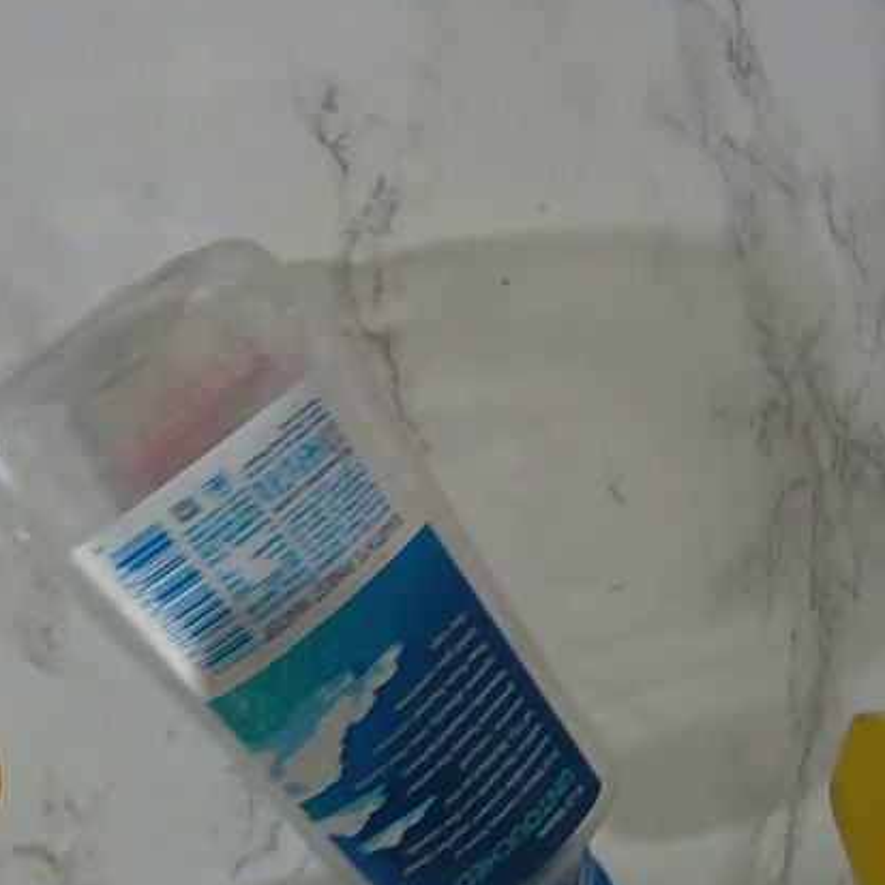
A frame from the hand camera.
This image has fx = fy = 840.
How far away is the blue-labelled bottle at (x=343, y=641) from the hand's fingertips (cm)? Just the number.
Answer: 2.5
